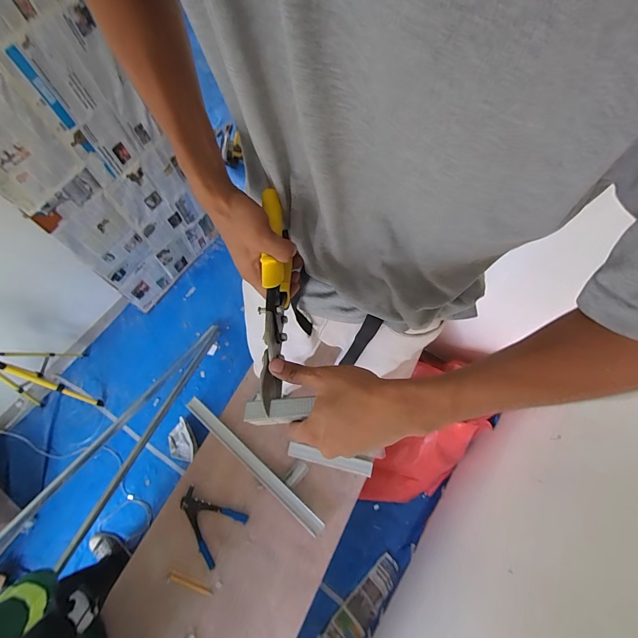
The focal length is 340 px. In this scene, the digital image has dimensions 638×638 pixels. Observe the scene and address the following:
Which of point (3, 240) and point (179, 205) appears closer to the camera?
point (3, 240)

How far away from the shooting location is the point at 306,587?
1073 millimetres

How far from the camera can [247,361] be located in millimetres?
2160

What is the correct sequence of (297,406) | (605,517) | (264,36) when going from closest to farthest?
(264,36), (297,406), (605,517)

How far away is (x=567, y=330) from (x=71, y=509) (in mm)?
2590

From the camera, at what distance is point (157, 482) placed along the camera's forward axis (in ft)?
6.22

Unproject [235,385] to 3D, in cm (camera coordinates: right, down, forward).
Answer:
(-52.5, 41.9, 212.3)

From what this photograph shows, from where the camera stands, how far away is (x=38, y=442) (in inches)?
78.96

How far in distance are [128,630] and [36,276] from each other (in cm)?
147.4

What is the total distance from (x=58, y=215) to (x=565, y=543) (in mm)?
2143

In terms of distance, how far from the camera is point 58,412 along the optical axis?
6.867 ft

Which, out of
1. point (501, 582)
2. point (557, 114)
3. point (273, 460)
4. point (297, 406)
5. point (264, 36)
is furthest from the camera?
point (273, 460)

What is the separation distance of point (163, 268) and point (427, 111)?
236.8cm

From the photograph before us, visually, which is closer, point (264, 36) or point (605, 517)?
point (264, 36)

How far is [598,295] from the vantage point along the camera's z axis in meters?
0.24

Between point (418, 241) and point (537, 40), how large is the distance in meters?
0.18

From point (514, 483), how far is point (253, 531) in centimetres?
91.6

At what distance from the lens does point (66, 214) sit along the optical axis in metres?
1.53

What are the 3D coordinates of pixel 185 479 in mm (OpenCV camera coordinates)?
(-495, 597, 1252)

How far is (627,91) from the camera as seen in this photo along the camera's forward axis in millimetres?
170

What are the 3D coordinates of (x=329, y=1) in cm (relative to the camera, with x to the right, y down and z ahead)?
(0.6, -18.7, 19.9)

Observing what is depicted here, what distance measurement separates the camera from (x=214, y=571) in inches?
43.87

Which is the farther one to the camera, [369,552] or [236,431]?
[369,552]
